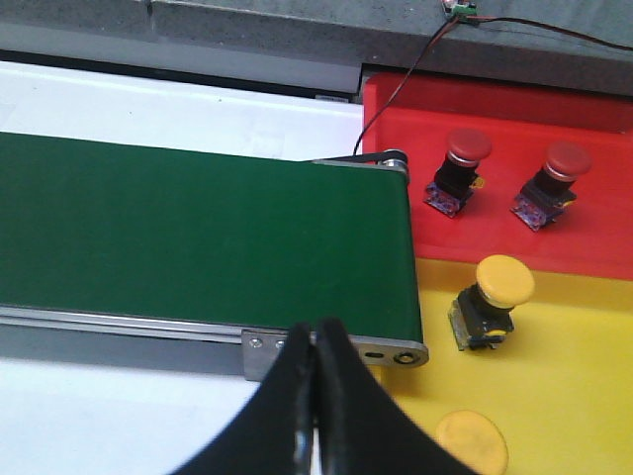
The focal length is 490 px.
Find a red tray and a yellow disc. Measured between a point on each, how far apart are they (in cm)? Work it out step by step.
Red tray: at (589, 241), depth ≈ 44.5 cm
Yellow disc: at (504, 279), depth ≈ 31.6 cm
Gap in the image plane ≈ 12.8 cm
Depth gap = 44.5 − 31.6 = 12.9 cm
Distance = √(gap in the image plane² + depth gap²) = √(12.8² + 12.9²) = 18.2 cm
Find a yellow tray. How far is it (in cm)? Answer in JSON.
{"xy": [555, 388], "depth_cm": 35.1}
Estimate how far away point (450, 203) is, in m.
0.440
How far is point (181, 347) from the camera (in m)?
0.337
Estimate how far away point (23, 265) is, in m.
0.305
